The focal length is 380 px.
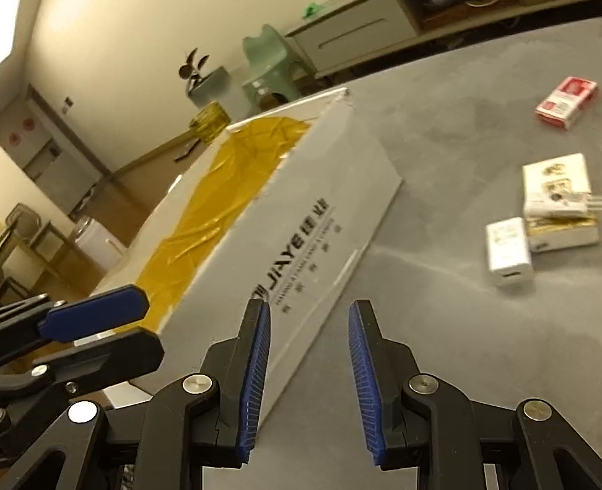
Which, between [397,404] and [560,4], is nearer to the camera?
[397,404]

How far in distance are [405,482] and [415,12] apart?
1603 millimetres

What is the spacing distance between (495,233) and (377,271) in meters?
0.109

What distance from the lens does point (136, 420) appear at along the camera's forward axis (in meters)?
0.070

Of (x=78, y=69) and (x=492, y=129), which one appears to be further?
(x=78, y=69)

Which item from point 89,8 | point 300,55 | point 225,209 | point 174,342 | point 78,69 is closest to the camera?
point 174,342

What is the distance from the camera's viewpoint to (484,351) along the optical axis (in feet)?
0.703

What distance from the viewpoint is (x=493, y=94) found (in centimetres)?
37.1

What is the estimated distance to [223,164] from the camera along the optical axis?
47.1 centimetres

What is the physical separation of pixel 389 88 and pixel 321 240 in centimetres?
35.5

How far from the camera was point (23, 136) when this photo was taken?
12.883 ft

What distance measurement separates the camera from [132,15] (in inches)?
87.97

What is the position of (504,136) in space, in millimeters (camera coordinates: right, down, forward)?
(198, -102, 322)

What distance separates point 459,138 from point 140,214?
266.5 centimetres

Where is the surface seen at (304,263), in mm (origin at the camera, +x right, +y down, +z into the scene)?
(3, 14, 293)

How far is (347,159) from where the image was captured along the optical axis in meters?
0.315

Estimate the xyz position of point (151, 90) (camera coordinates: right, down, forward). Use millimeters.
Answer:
(-1282, -1290, 2877)

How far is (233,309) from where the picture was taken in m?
0.254

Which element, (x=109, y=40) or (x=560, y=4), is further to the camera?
(x=109, y=40)

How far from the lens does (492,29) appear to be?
1.266 metres

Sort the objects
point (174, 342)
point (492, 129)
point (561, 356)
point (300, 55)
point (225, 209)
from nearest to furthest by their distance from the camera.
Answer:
point (561, 356), point (174, 342), point (492, 129), point (225, 209), point (300, 55)

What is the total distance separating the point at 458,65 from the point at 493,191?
0.897ft

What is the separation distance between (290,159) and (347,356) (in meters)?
0.154
